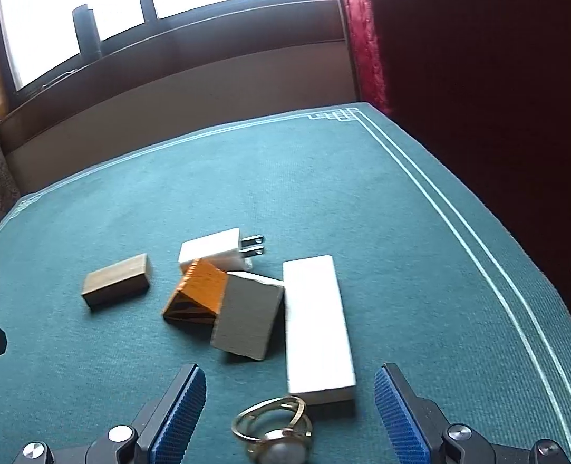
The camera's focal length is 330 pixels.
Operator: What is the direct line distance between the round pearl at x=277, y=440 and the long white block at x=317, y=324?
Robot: That's roughly 6.4 centimeters.
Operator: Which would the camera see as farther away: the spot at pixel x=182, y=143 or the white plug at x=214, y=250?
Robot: The spot at pixel x=182, y=143, by depth.
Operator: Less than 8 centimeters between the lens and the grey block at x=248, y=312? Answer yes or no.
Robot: no
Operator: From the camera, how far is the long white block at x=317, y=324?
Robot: About 15.7 centimeters.
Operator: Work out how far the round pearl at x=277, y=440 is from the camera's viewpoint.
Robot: That's 10.5 centimeters.
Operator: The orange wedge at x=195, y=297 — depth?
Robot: 17.9 centimeters, roughly.
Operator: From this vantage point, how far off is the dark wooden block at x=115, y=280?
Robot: Depth: 22.1 centimeters.
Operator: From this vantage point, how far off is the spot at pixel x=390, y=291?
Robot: The camera is 18.6 centimeters from the spot at pixel x=390, y=291.
